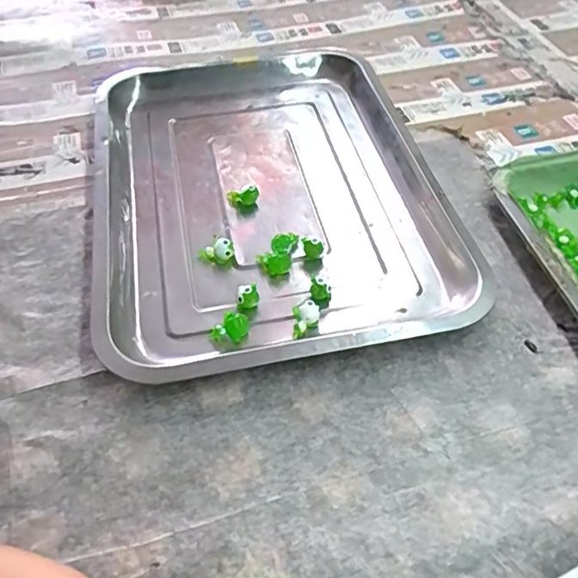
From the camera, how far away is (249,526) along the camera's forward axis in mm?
274

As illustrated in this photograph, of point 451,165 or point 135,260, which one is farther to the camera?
point 451,165

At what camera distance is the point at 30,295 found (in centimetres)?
36.7

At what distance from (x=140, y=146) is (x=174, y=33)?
247 mm

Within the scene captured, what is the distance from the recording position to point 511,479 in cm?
29.2

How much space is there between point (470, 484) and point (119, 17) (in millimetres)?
621

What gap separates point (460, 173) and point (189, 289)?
10.15 inches

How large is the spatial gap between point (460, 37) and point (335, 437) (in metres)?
0.515

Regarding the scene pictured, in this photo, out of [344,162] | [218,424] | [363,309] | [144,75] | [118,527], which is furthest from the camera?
[144,75]

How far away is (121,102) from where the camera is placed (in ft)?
1.619

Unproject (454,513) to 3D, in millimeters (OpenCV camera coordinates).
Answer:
(88, 118, 280)

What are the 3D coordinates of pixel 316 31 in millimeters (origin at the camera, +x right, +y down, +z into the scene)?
(33, -305, 628)

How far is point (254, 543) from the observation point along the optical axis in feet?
0.883

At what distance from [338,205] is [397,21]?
1.120ft

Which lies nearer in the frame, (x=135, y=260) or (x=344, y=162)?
(x=135, y=260)

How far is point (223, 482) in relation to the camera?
0.949 feet

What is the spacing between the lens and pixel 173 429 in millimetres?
309

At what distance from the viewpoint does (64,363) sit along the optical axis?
13.14 inches

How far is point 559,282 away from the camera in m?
0.359

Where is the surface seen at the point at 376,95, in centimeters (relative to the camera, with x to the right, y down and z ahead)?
(8.0, -17.7, 48.6)

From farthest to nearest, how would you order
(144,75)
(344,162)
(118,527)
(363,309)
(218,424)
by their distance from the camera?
(144,75)
(344,162)
(363,309)
(218,424)
(118,527)

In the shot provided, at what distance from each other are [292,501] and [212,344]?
0.363ft

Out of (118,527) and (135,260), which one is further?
(135,260)
